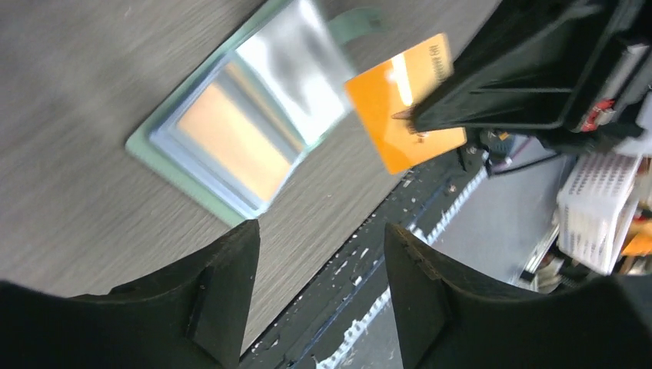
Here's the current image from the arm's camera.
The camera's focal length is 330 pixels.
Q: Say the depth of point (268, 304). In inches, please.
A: 11.7 inches
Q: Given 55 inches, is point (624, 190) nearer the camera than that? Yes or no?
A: yes
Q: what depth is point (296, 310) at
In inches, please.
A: 12.7 inches
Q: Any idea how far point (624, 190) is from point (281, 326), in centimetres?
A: 69.0 centimetres
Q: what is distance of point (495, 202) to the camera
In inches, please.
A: 21.6 inches
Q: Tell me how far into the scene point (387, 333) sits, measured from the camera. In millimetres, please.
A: 441 millimetres
